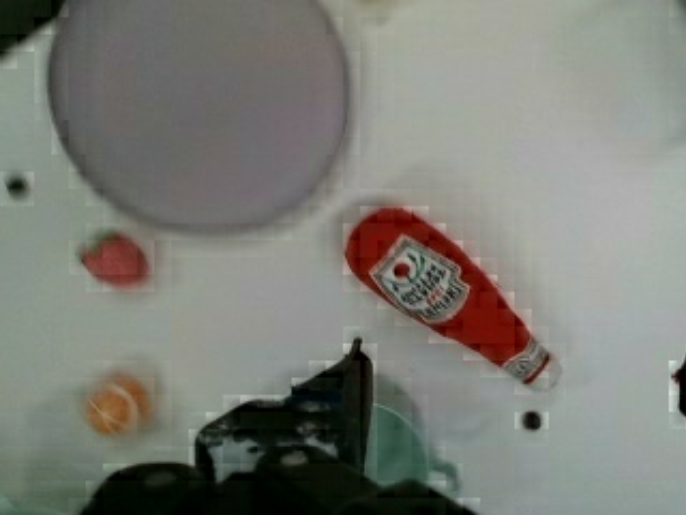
The photo places the tabletop at [618, 162] at a depth of 54.1 centimeters.
From the viewpoint of this photo, point [307, 177] is 53.5 centimeters away.
Seen from the camera, the ketchup at [442, 292] lies at a depth of 50.7 centimeters.
The estimated distance from the tabletop at [618, 162] to the ketchup at [442, 292] is 19.1 centimeters.
Measured from the camera, point [187, 28] is 50.3 centimeters away.
From the viewpoint of this photo, point [652, 151] is 53.9 centimeters away.
The distance from point [307, 177] to point [3, 453] is 33.6 centimeters.
The distance separating point [187, 28] and point [63, 189] is roughly 17.5 centimeters.
